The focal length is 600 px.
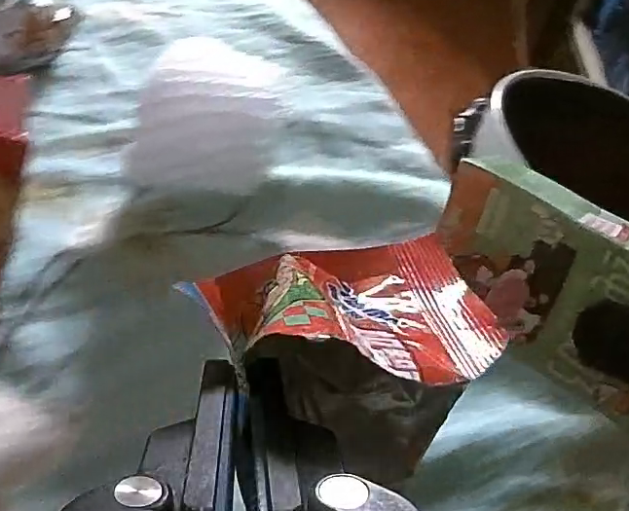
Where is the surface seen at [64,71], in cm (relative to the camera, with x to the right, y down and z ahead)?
(-13.1, -9.8, 28.9)

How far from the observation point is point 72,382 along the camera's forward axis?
7.04 inches

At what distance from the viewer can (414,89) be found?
1.362 metres

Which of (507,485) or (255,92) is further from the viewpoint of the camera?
(255,92)

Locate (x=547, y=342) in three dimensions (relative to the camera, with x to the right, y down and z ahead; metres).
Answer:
(0.067, 0.025, 0.161)

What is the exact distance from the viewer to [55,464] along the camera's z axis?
15.9cm

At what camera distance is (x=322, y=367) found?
10.7 centimetres

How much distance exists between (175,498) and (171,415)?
10.4 cm

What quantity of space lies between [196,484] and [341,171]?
0.205 metres

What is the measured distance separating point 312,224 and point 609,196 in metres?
0.258

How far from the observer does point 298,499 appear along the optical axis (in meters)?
0.080

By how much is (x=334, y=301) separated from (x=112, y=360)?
4.05 inches

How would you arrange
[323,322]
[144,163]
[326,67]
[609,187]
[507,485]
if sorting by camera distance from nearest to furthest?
[323,322] → [507,485] → [144,163] → [326,67] → [609,187]

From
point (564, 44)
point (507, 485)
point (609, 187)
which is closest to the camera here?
point (507, 485)

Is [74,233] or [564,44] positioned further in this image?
[564,44]

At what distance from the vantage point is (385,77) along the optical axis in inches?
53.71

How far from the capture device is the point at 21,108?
7.75 inches

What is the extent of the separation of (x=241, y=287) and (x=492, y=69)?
62.66 inches

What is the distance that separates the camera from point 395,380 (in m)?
0.105

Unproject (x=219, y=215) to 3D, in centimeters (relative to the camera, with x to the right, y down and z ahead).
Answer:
(-3.8, -1.6, 24.0)

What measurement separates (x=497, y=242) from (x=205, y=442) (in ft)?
0.336

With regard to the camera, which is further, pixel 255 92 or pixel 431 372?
pixel 255 92

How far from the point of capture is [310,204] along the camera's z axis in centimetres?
25.6
